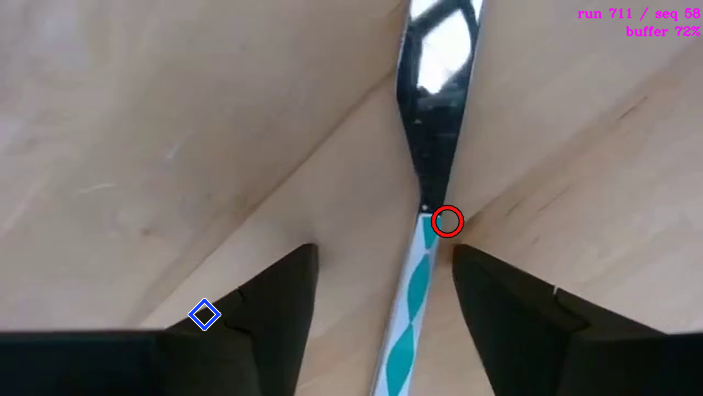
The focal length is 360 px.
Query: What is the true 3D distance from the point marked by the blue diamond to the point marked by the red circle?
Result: Best guess: 7.0 cm.
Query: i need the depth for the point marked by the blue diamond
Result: Roughly 6.5 cm.
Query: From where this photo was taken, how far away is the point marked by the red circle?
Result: Looks like 10.6 cm.
